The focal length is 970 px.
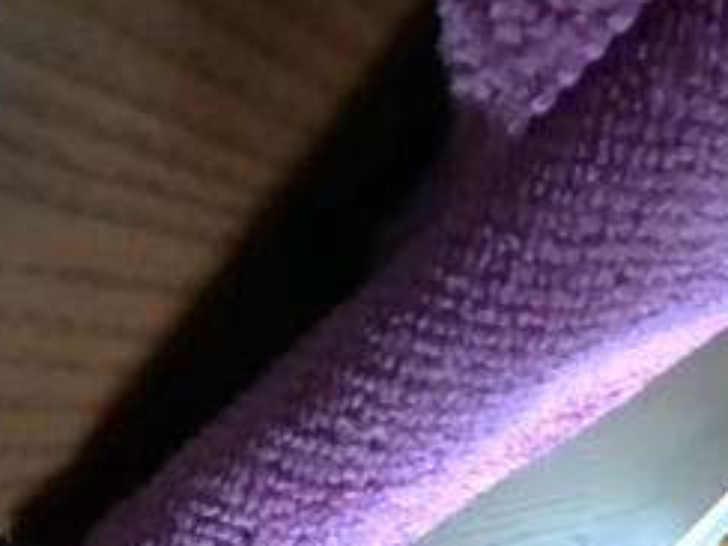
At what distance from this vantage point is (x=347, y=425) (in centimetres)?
9.2

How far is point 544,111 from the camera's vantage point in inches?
3.27

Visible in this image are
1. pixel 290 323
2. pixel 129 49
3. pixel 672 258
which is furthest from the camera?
pixel 290 323

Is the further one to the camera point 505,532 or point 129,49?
point 505,532

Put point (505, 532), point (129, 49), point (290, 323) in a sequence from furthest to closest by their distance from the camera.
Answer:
point (505, 532) → point (290, 323) → point (129, 49)

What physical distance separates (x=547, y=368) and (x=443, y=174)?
22 millimetres

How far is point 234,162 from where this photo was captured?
8.2cm

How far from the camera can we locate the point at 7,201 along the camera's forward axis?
0.07 m

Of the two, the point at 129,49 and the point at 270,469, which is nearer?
the point at 129,49

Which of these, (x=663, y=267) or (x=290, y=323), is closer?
(x=663, y=267)

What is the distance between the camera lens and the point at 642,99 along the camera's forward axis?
0.08 meters

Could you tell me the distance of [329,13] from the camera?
7.6cm

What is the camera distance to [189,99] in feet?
0.24

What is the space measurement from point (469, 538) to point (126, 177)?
193mm

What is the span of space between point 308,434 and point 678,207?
0.132ft

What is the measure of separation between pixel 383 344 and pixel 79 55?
3.9 cm

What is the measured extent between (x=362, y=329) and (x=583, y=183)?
0.97 inches

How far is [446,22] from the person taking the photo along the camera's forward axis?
8.5 cm

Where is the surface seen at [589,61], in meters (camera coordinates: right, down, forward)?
(0.019, -0.018, 0.080)

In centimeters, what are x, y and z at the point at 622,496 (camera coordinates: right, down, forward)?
(10.5, 9.1, 38.7)

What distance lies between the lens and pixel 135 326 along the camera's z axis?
0.09m

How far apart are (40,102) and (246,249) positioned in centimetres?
3.1

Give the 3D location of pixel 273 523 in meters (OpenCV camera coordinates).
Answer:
(-0.009, 0.025, 0.098)
